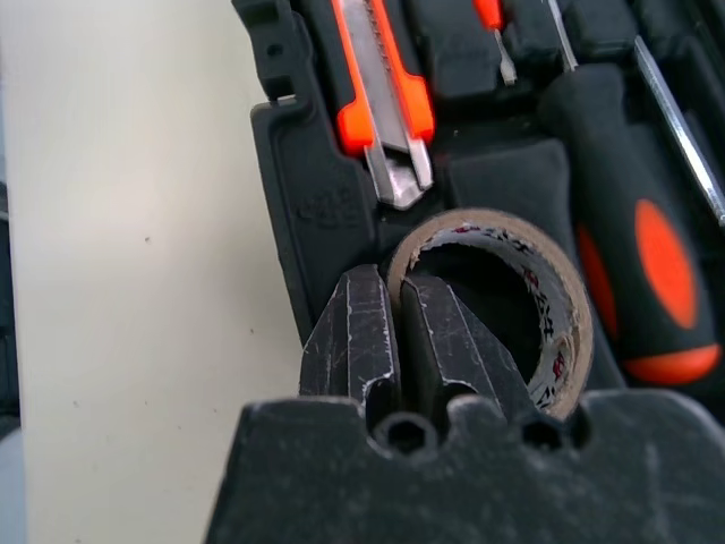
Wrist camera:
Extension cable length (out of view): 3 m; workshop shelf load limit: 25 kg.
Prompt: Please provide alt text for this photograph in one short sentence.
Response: A gripper is positioned at a roll of tape in a black tool case containing orange and black hand tools.

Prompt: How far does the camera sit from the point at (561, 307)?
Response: 4.3 inches

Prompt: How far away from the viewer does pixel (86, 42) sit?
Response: 6.6 inches

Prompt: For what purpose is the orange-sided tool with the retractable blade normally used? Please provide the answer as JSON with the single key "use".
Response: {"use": "cutting materials such as cardboard, paper or tape"}

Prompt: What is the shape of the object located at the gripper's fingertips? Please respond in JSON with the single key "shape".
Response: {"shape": "ring"}

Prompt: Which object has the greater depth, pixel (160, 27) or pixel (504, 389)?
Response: Pixel (160, 27)

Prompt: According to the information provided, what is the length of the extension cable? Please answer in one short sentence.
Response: The extension cable is 3 m long.

